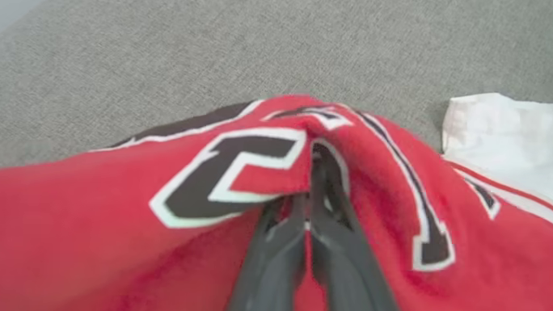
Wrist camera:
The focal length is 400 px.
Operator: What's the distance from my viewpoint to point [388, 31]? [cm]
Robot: 27.0 centimetres.
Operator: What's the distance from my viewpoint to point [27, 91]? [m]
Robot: 0.239 metres.
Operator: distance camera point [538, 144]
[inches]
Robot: 9.4 inches.
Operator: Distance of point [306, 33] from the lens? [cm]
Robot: 26.4 centimetres.
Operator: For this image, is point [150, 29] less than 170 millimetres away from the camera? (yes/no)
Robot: No.
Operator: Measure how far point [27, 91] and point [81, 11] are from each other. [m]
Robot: 0.067 metres.
